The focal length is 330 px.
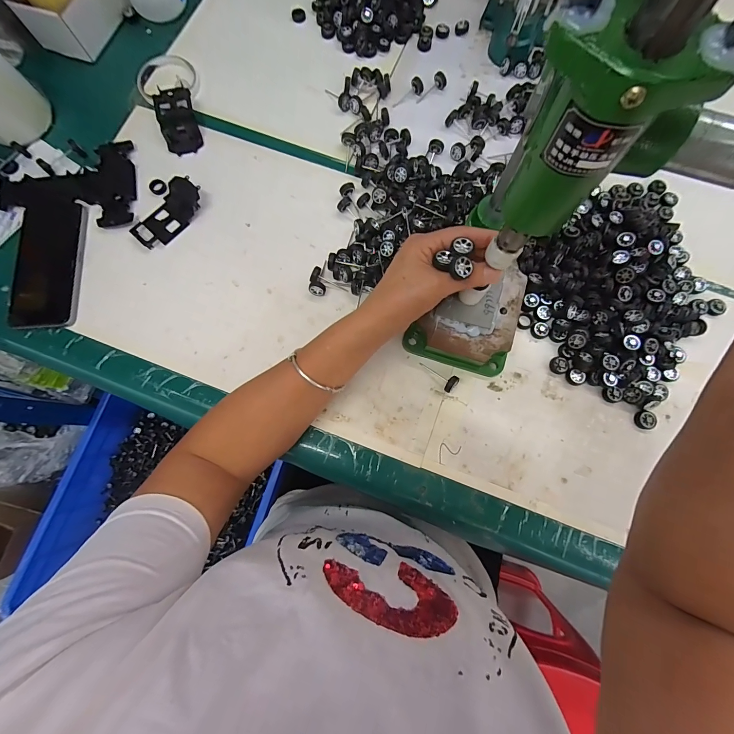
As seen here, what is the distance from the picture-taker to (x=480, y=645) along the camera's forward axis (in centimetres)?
20.7

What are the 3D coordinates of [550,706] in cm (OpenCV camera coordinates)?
(9.9, 18.4, 17.9)

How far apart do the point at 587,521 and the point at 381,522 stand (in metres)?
0.215

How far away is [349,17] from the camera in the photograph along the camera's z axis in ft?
1.544

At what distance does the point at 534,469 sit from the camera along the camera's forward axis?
0.360 meters

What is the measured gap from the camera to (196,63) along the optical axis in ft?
1.544

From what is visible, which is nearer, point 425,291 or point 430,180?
point 425,291

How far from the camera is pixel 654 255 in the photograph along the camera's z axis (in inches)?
14.74

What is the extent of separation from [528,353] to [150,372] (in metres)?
0.439

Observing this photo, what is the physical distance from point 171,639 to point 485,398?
1.081 ft

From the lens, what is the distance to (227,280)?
406 millimetres

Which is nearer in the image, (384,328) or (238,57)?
(384,328)

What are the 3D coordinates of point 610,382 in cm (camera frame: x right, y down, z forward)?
(26.5, 1.7, 36.1)

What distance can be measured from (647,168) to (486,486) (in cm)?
29.4

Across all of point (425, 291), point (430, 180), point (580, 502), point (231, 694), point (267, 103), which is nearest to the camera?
point (231, 694)

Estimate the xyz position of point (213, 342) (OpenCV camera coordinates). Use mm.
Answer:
(-180, -28, 389)

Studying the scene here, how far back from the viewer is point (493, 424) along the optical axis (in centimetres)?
37.1

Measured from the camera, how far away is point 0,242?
1.385 feet

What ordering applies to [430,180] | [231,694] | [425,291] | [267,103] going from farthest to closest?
[267,103] > [430,180] > [425,291] > [231,694]

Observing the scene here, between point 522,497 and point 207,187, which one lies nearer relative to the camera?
point 522,497

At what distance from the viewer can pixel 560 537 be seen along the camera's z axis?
34.5 centimetres

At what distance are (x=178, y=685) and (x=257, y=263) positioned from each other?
382 millimetres

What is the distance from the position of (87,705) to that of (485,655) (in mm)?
204
